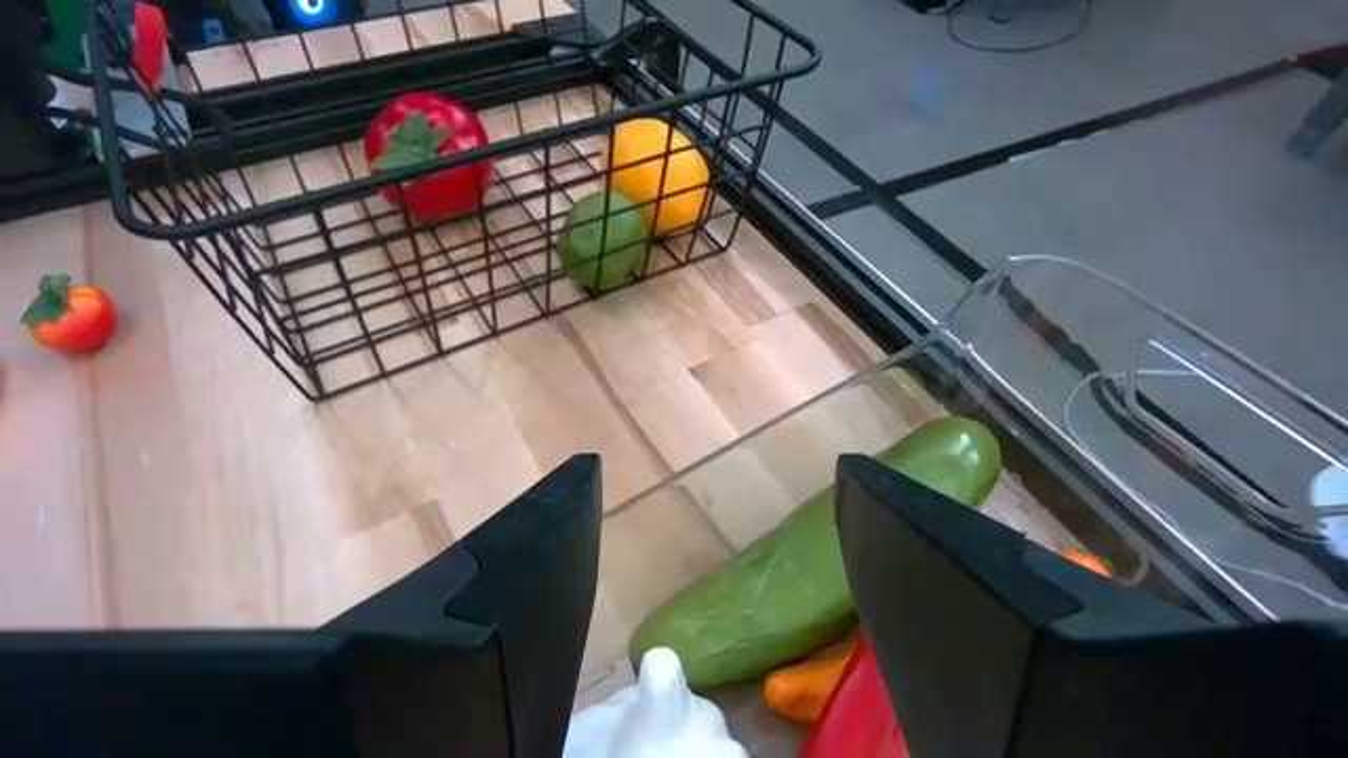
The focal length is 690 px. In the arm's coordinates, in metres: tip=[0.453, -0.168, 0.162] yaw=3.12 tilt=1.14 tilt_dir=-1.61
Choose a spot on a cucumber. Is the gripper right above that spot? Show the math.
Cucumber: pixel (811, 556)
Spot straight below the gripper: (698, 713)
Gap right in the picture ≈ 0.040 m
Gap up in the picture ≈ 0.054 m
Picture right, in the arm's axes = (cos(yaw), sin(yaw)) = (cos(3.12), sin(3.12)) = (-1.000, 0.022)
Picture up, in the arm's axes = (-sin(yaw), cos(yaw)) = (-0.022, -1.000)
Move = gap right × picture right + gap up × picture up = 0.040 × (-1.000, 0.022) + 0.054 × (-0.022, -1.000) = (-0.041, -0.053) m
Goal = tip + move = (0.453, -0.168) + (-0.041, -0.053) = (0.412, -0.221) m
Length of the move = √((-0.041)² + (-0.053)²) = 0.067 m
Lined up (within 0.02 m)? 0.067 ≥ 0.02, so no
